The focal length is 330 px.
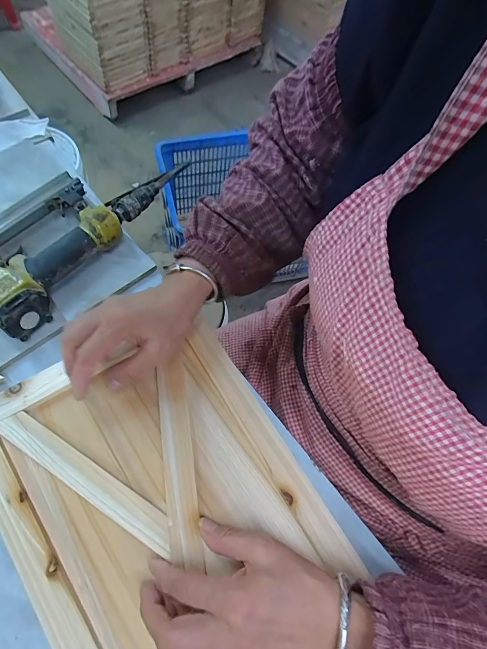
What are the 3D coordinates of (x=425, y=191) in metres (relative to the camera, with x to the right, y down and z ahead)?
(0.086, -0.060, 0.185)

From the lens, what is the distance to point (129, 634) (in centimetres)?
20.6

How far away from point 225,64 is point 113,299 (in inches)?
81.88

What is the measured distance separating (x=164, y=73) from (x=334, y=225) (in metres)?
1.891

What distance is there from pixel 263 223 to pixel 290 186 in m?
0.037

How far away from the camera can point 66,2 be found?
57.75 inches

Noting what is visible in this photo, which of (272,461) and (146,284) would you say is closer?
(272,461)

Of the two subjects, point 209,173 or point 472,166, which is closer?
point 472,166

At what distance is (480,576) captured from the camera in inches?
11.26

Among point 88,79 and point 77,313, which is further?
point 88,79

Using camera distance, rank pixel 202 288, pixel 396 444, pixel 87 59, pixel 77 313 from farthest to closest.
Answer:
pixel 87 59 > pixel 77 313 > pixel 202 288 > pixel 396 444

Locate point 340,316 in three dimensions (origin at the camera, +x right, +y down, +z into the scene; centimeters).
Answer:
(6.0, -0.1, 22.1)

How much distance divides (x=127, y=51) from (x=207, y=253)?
1702 mm

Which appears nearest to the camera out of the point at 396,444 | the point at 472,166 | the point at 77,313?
the point at 472,166

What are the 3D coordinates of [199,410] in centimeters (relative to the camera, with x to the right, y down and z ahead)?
(-4.4, 8.6, 30.4)

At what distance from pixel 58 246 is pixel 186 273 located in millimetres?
157

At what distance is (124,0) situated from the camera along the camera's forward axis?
1431 mm

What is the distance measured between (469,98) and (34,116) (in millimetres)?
586

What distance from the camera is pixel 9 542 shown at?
218 mm

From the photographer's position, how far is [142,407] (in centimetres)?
29.6

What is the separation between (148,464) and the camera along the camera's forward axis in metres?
0.275

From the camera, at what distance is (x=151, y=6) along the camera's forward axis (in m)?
1.517

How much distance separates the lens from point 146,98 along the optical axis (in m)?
1.713
